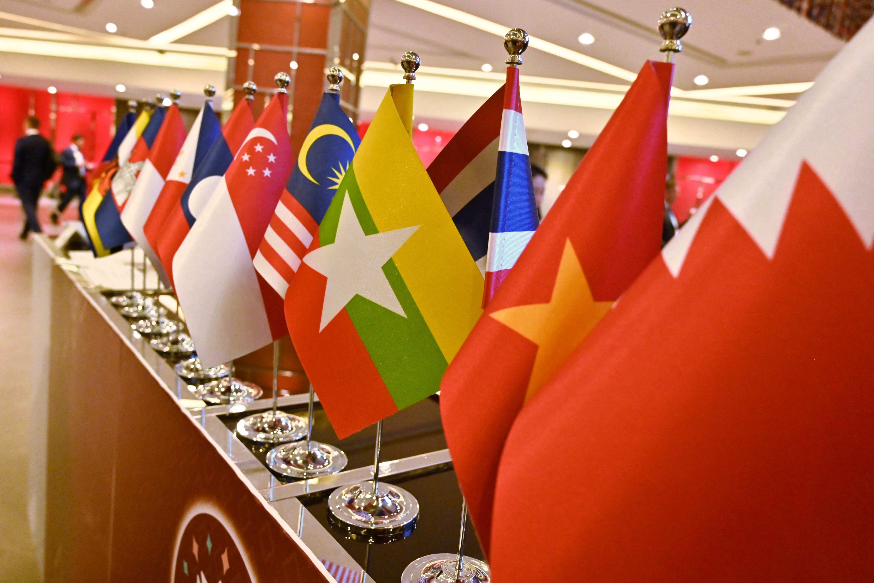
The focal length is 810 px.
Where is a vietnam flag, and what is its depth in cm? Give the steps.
Position in the image: (559, 285)
Opposite edges: (458, 477), (671, 68)
Size in the image = √((671 − 458)² + (477 − 68)²) = 461 px
Real size ≈ 20.0 cm
Depth = focal length × real size / size in the image = 810 × 20.0 / 461 = 35.1 cm
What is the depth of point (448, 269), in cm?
43.8
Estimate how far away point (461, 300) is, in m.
0.44
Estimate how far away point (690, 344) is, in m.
0.30
